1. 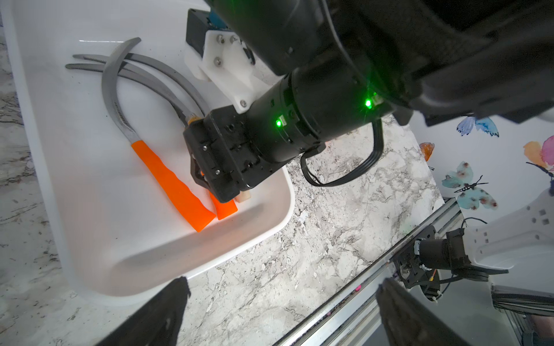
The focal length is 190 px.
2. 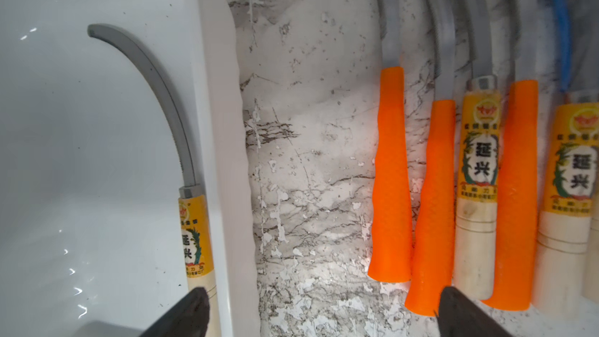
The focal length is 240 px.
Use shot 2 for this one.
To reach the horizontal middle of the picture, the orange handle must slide left.
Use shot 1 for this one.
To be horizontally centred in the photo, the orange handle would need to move right.
